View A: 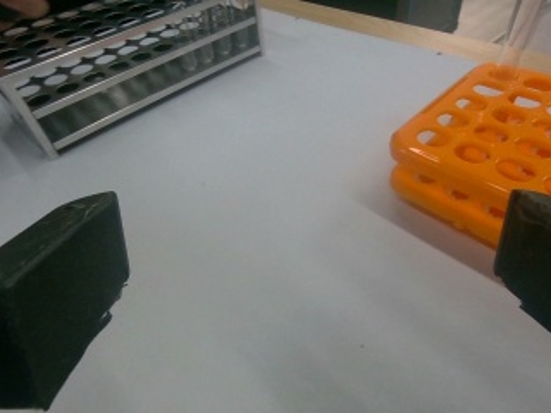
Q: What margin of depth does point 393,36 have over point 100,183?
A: 182 millimeters more distance.
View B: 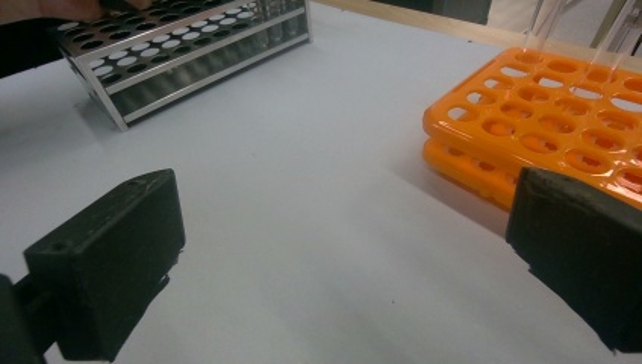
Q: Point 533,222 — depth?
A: Roughly 75 millimeters.
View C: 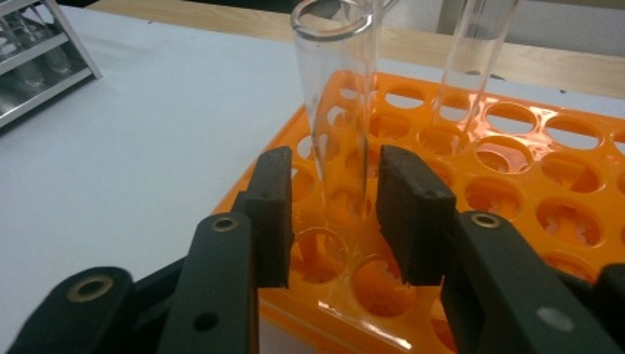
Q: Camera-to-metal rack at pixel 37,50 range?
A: Approximately 241 millimeters.
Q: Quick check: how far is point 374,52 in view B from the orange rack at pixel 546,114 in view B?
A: About 226 millimeters.
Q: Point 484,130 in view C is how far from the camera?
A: It's roughly 131 millimeters from the lens.
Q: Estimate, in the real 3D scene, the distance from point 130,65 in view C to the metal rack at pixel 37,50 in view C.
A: The distance is about 68 millimeters.
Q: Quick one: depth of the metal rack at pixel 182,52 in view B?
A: About 318 millimeters from the camera.
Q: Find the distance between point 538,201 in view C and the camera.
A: Roughly 107 millimeters from the viewpoint.
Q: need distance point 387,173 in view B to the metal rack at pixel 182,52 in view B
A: 232 millimeters or so.
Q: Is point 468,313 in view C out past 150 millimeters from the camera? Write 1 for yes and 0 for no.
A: 0
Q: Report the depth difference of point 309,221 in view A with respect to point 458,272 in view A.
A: It's 38 millimeters deeper.
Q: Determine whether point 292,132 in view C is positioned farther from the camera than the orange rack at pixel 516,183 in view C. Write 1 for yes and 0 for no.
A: 1
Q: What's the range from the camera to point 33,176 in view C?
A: I'd say 208 millimeters.
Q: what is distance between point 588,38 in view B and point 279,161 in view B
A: About 2245 millimeters.
